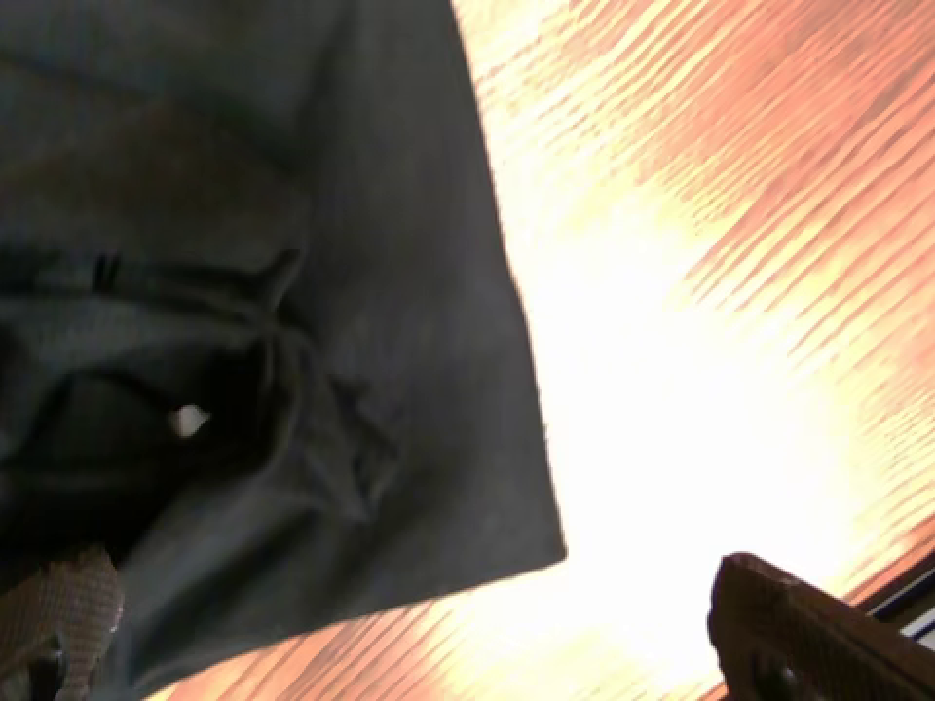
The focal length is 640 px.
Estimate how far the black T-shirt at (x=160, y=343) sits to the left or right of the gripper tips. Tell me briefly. 6.5 cm to the left, roughly.
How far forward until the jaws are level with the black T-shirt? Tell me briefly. 7.7 cm in the pointing direction.
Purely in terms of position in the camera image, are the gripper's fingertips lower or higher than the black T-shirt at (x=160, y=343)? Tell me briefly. In the camera image, the gripper's fingertips appear lower than the black T-shirt at (x=160, y=343).
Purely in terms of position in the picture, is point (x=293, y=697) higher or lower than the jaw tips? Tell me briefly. In the picture, point (x=293, y=697) appears lower than the jaw tips.
